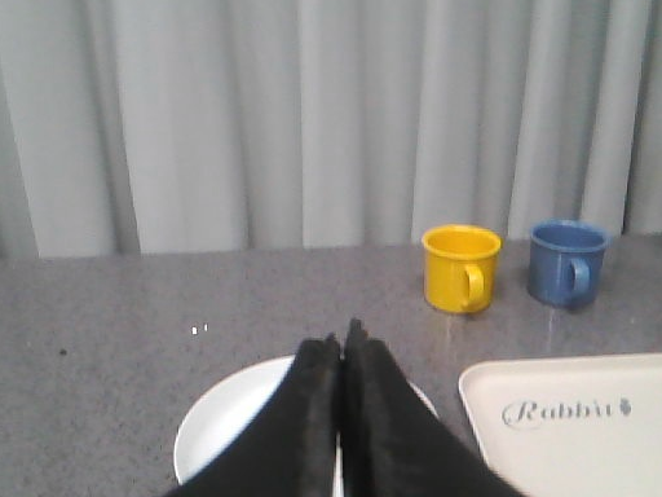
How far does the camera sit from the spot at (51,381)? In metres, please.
about 0.556 metres

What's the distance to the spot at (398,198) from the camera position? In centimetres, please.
about 78.2 centimetres

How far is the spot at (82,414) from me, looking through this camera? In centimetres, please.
about 51.6 centimetres

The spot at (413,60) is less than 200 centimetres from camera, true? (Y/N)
Y

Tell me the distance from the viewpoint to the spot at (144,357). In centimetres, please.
about 58.3 centimetres

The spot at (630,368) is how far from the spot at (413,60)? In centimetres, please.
about 39.5 centimetres

